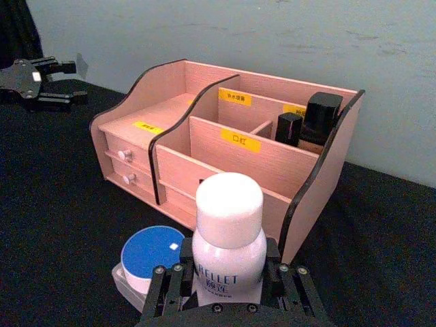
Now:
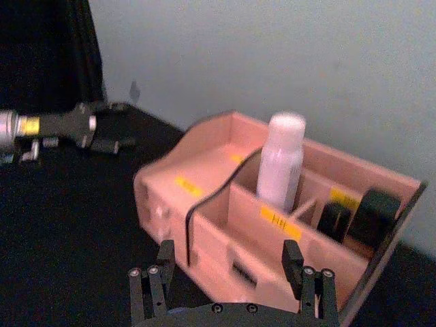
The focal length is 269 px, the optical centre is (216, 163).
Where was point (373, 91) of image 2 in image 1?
[312, 23]
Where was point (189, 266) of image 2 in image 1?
[159, 205]
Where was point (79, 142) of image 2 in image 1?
[24, 94]
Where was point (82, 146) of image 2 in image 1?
[28, 97]
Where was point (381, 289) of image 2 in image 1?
[336, 197]
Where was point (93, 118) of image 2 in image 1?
[37, 73]
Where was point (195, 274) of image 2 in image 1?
[166, 209]
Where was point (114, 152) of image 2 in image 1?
[65, 102]
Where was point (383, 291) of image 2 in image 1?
[337, 198]
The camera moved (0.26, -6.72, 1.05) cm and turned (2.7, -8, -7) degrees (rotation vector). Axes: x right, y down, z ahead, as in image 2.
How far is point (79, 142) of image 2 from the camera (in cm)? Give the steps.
In image 1: (24, 94)
Lens distortion: small
Without the rotation = (24, 94) rotated by (-2.7, 8, 7) degrees = (86, 94)
Disparity in y = 94 - 142 = -48 px
Pixels from centre = 94 - 163 = -69 px
Depth = (focal length * move down - pixels from centre * move ahead) / disparity = (269 * (-6.72) - (-69) * 1.05) / (-48) = (-1807.68 - (-72.45)) / (-48) = -1735.23 / (-48) = 36.2 cm
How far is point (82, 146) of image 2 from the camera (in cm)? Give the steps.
In image 1: (28, 97)
Lens distortion: small
Without the rotation = (28, 97) rotated by (-2.7, 8, 7) degrees = (88, 97)
Disparity in y = 97 - 146 = -49 px
Pixels from centre = 97 - 163 = -66 px
Depth = (focal length * move down - pixels from centre * move ahead) / disparity = (269 * (-6.72) - (-66) * 1.05) / (-49) = (-1807.68 - (-69.3)) / (-49) = -1738.38 / (-49) = 35.5 cm
